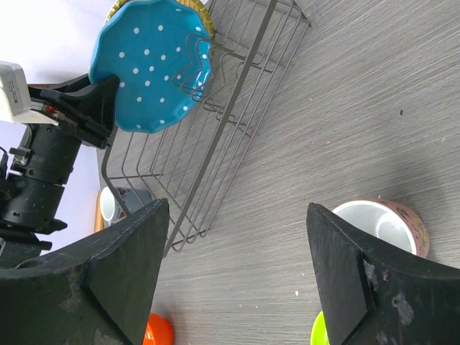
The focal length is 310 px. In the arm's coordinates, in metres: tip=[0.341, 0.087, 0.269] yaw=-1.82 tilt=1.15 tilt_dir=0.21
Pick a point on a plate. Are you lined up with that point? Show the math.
Plate: at (152, 48)
Spot straight below the gripper: (366, 205)
Gap right in the image ≈ -0.277 m
Gap up in the image ≈ 0.214 m
Image right, in the arm's axes = (cos(yaw), sin(yaw)) = (cos(-1.82), sin(-1.82)) = (-0.247, -0.969)
Image up, in the arm's axes = (-sin(yaw), cos(yaw)) = (0.969, -0.247)
Move = gap right * image right + gap up * image up = -0.277 * (-0.247, -0.969) + 0.214 * (0.969, -0.247) = (0.276, 0.216) m
New position = tip + move = (0.341, 0.087) + (0.276, 0.216) = (0.617, 0.303) m
Distance to move = sqrt(0.276^2 + 0.216^2) = 0.350 m
Lined up (within 0.02 m)? 0.350 >= 0.02, so no
